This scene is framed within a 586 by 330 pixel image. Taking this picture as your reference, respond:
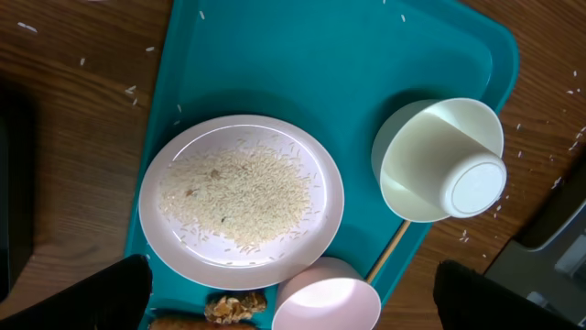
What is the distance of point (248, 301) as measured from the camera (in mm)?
313

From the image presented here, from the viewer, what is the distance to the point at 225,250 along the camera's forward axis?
30.9 centimetres

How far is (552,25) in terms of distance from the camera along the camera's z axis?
0.28 meters

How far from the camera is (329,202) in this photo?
0.30 metres

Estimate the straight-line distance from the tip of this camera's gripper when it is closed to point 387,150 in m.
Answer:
0.17

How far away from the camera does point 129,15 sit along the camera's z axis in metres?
0.22

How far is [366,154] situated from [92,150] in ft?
0.82

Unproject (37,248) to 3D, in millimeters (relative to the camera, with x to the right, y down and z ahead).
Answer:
(-243, 79, 279)

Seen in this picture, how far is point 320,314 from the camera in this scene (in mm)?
367

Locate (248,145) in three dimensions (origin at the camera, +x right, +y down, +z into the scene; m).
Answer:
(-0.040, -0.018, 0.267)

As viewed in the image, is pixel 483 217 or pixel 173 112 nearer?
pixel 173 112

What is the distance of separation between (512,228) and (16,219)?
1.739 feet

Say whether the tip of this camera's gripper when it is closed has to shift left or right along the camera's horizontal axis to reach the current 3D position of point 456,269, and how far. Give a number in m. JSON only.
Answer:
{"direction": "right", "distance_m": 0.048}

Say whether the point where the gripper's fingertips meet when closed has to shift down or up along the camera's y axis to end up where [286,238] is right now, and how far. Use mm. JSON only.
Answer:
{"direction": "down", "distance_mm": 44}

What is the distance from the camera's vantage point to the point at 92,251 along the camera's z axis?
29.0 centimetres

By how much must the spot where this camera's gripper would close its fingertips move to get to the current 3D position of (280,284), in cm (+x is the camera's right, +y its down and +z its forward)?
(-1.4, 9.9, 23.6)

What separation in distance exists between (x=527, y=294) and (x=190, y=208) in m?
0.41

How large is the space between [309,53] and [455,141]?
0.453ft

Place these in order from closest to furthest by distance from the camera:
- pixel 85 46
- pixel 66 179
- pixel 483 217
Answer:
1. pixel 85 46
2. pixel 66 179
3. pixel 483 217

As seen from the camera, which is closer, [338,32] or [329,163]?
[338,32]

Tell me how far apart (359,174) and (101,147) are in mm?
239

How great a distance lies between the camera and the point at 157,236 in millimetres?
278

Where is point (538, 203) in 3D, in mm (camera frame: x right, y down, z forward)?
(312, 48, 374)

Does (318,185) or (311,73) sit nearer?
(311,73)

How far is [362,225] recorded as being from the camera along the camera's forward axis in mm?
333

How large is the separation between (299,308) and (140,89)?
0.967ft

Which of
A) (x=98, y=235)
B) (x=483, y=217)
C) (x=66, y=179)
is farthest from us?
(x=483, y=217)
